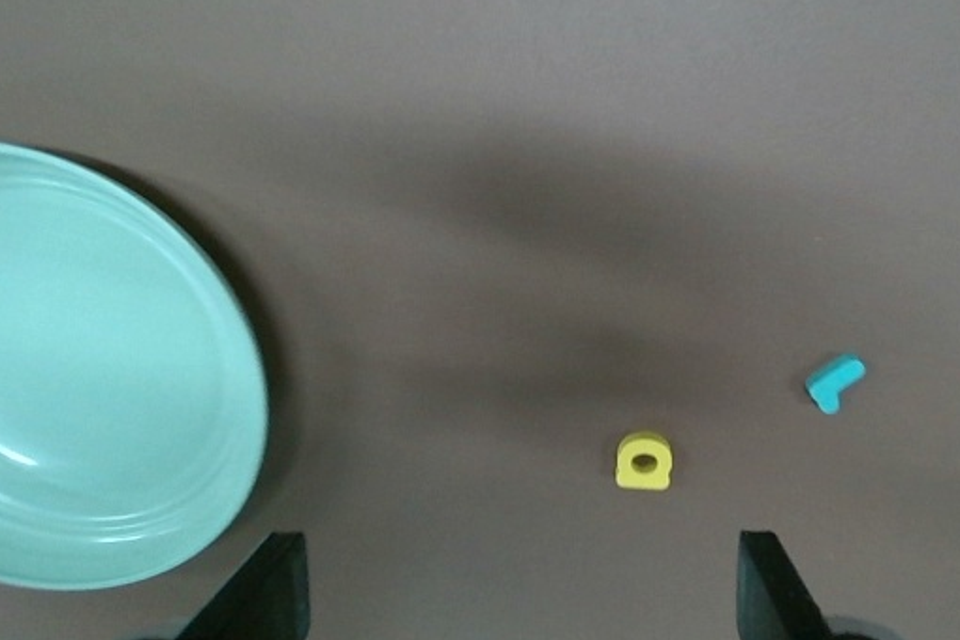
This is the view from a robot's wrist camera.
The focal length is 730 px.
> how far left-right is the green plate at pixel (x=115, y=390) relative to the hand
Answer in millimeters. Use signs: + is right.
-189
> How far forward must the end effector still travel before its fingertips draw even with the green plate at pixel (x=115, y=390) (millimeters)?
153
